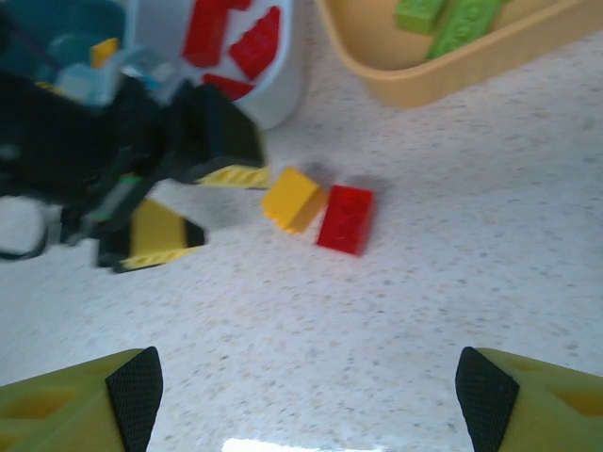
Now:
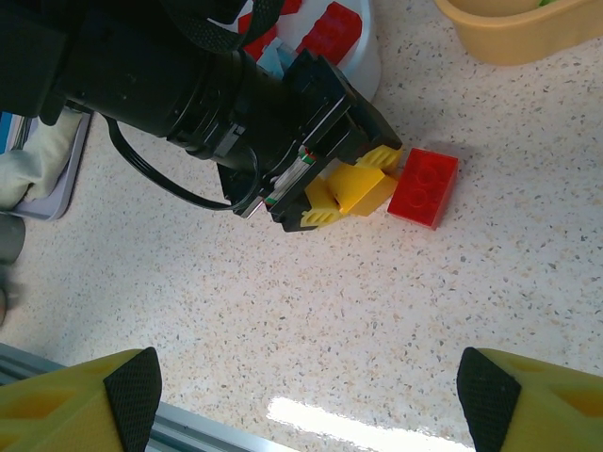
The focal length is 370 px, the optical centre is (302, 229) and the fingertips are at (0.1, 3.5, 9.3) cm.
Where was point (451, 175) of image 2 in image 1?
[368, 207]
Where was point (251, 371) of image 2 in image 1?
[196, 417]
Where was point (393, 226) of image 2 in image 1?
[322, 257]
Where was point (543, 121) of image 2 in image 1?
[440, 154]
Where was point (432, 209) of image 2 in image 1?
[355, 238]
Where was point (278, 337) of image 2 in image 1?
[221, 377]
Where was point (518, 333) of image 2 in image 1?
[441, 346]
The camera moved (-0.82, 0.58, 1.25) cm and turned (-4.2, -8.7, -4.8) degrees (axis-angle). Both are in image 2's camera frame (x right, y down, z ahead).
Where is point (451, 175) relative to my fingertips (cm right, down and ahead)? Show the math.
In image 1: (368, 207)
Lens distortion: small, but the point shifts too little to triangulate reliably
Depth ≈ 23.7 cm
Right of the camera = (x - centre x) × depth / focal length = (451 - 302) × 23.7 / 370 = 9.5 cm
Down from the camera = (y - centre y) × depth / focal length = (175 - 229) × 23.7 / 370 = -3.5 cm
From the fingertips = (right, down, depth) - fingertips = (9.5, -3.5, 23.7) - (0.1, 3.5, 9.3) = (9.4, -7.0, 14.4) cm
If I closed now, would that point be between the fingertips? no
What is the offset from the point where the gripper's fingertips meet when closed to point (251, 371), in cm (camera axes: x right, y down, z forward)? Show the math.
In image 1: (196, 417)
Lens distortion: small
Without the rotation = (196, 417) rotated by (4.2, 8.7, 4.8) degrees = (244, 372)
Disparity in x = 244 - 251 = -7 px, too small to triangulate
Depth ≈ 31.4 cm
Right of the camera = (x - centre x) × depth / focal length = (251 - 302) × 31.4 / 370 = -4.3 cm
Down from the camera = (y - centre y) × depth / focal length = (371 - 229) × 31.4 / 370 = 12.1 cm
From the fingertips = (right, down, depth) - fingertips = (-4.3, 12.1, 31.4) - (0.1, 3.5, 9.3) = (-4.4, 8.6, 22.1) cm
If I closed now, would that point be between the fingertips? no
